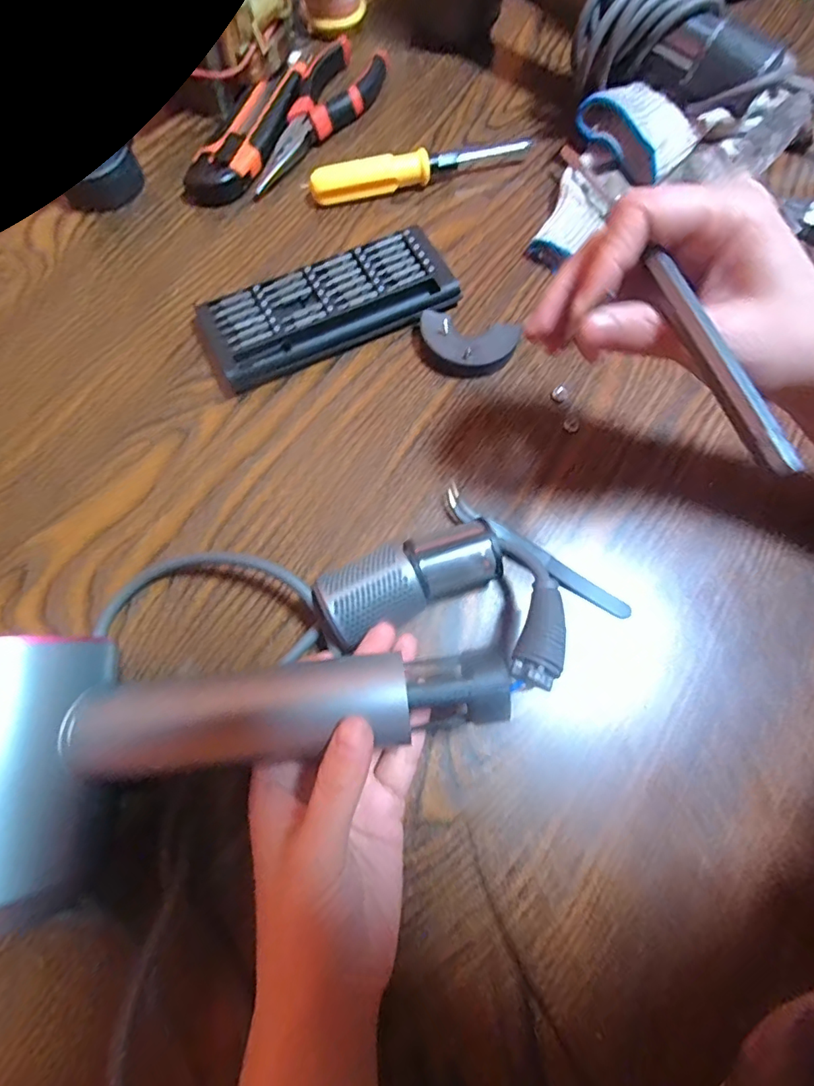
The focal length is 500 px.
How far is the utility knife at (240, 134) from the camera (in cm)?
36.3
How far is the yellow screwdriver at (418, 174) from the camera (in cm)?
35.5
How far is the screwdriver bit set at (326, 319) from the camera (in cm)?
31.4
